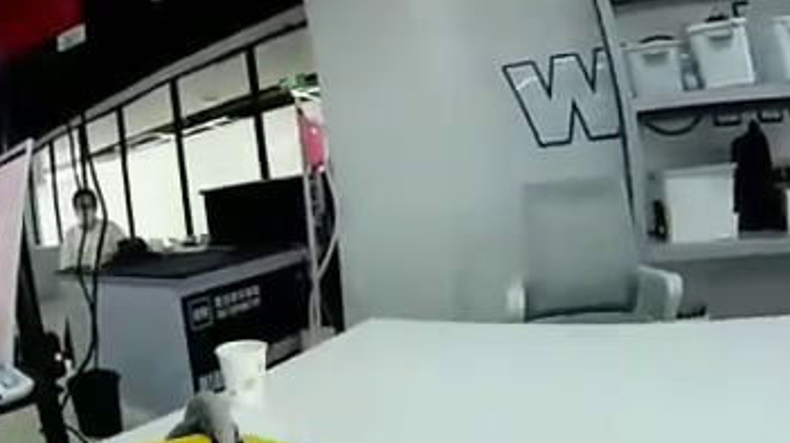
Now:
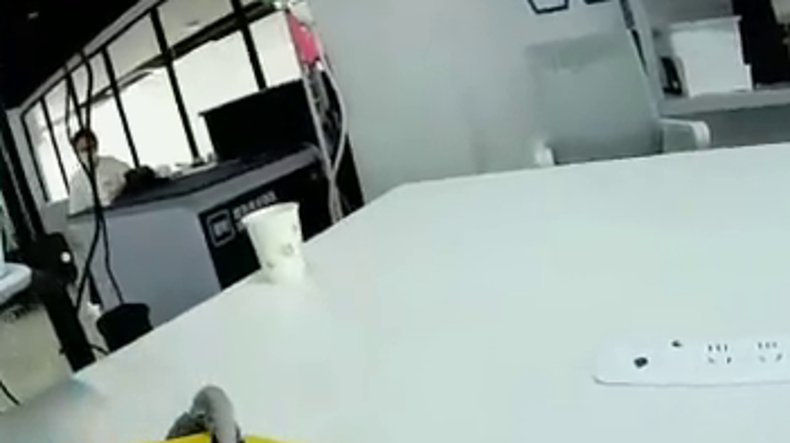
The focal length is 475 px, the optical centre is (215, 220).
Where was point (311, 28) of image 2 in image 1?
[321, 130]
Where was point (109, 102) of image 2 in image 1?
[115, 159]
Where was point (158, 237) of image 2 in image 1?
[140, 312]
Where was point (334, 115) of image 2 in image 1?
[328, 221]
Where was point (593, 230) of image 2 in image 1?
[520, 407]
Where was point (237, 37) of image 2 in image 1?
[249, 122]
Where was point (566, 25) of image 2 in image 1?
[565, 162]
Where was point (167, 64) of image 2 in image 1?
[177, 133]
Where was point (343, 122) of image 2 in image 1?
[335, 230]
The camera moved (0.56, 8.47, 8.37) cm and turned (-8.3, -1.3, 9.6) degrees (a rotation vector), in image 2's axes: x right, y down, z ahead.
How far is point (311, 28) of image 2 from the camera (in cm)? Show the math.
In image 1: (321, 130)
Lens distortion: too large to triangulate
Depth by eye ≈ 244.8 cm
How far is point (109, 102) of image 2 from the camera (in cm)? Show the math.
In image 1: (115, 159)
Lens distortion: small
Without the rotation = (115, 159) rotated by (8.3, 1.3, -9.6) degrees = (109, 105)
Parallax in y = 105 − 102 = 3 px, too small to triangulate
Depth by eye ≈ 508.7 cm
